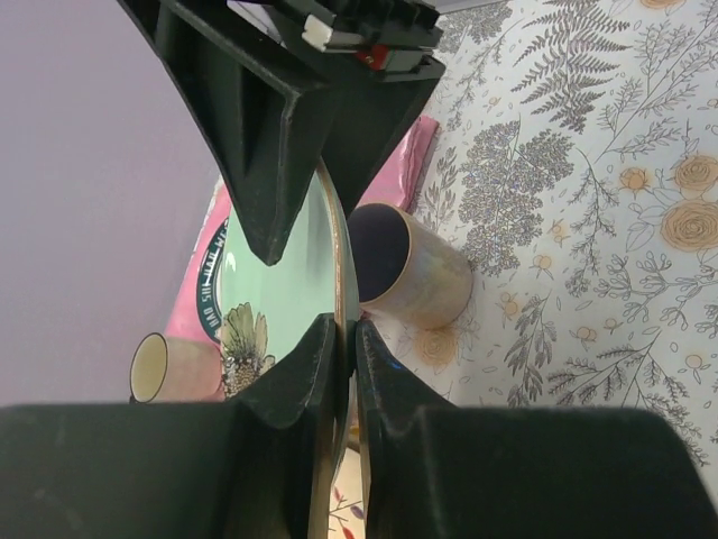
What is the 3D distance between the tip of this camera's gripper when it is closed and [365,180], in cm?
8.0

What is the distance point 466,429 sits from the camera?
33 mm

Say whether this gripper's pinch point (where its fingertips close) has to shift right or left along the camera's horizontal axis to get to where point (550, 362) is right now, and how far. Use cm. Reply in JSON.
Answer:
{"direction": "right", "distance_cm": 16.1}

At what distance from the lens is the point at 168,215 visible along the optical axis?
69.9 centimetres

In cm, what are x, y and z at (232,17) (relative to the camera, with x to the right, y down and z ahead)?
(-3.6, -7.7, 13.2)

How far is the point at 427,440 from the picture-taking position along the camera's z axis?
4.0 cm

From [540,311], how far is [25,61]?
651 mm

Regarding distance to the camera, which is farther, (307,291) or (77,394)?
(77,394)

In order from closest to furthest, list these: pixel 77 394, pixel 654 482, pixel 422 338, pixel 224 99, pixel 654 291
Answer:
pixel 654 482 → pixel 224 99 → pixel 654 291 → pixel 422 338 → pixel 77 394

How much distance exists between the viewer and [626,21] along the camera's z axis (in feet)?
1.247

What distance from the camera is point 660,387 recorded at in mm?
301

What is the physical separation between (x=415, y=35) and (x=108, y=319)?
66.4cm

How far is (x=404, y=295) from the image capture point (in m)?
0.330

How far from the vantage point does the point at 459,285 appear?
381 mm

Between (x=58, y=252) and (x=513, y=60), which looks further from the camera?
(x=58, y=252)

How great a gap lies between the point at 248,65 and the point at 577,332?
0.319 meters

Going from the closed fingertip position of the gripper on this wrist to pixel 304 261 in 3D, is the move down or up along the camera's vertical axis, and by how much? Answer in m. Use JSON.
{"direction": "up", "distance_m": 0.023}

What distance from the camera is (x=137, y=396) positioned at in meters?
0.548

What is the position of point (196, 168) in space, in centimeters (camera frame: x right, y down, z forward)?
(-25.1, -17.1, 71.8)

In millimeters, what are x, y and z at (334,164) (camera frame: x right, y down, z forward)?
(-7, -50, 203)

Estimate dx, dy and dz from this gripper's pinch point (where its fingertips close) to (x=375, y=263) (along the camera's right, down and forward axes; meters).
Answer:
(0.021, -0.026, 0.189)

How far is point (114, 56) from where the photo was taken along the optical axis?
0.601m

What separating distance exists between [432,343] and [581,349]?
128 mm

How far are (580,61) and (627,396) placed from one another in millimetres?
294

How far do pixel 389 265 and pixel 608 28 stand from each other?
11.79 inches

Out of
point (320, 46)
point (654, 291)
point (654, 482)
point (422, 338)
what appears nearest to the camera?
point (654, 482)

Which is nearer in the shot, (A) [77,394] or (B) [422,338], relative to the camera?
(B) [422,338]
